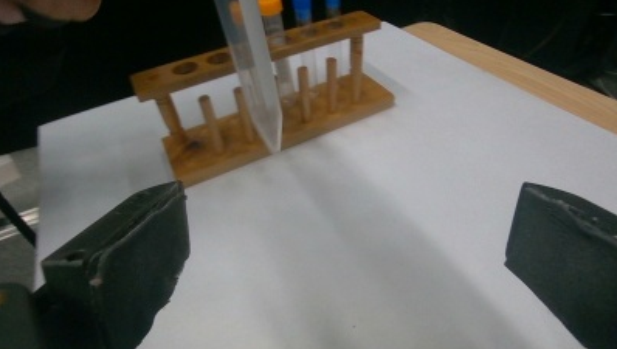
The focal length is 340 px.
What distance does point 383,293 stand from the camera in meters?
0.22

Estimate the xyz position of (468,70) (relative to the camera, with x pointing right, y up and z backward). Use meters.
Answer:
(0.202, 0.131, -0.421)

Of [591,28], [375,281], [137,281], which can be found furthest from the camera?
[591,28]

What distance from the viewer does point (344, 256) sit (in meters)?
0.25

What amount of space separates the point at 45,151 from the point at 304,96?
0.948 ft

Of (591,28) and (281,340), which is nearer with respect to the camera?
(281,340)

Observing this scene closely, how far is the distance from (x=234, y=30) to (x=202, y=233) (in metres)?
0.18

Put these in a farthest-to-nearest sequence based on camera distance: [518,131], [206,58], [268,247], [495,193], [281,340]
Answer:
1. [518,131]
2. [206,58]
3. [495,193]
4. [268,247]
5. [281,340]

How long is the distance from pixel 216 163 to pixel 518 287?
25.4 cm

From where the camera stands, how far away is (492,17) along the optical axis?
129.6 centimetres

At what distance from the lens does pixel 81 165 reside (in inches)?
13.55

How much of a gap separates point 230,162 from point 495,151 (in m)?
0.25

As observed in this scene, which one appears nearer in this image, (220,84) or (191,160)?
(191,160)

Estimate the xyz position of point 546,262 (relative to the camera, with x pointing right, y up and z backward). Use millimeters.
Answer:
(53, -20, -74)

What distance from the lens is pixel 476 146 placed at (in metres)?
0.32

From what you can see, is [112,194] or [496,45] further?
[496,45]

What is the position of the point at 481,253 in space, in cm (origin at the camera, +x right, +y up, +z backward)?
(12.4, -5.7, -23.9)

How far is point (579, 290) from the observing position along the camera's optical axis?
67 mm

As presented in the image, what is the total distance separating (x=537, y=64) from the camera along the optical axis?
1.32 metres

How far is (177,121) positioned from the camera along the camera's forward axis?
1.026 feet

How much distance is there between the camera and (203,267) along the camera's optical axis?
0.815ft

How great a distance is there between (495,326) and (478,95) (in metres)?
0.27

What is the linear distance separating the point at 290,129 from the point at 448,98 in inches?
7.38
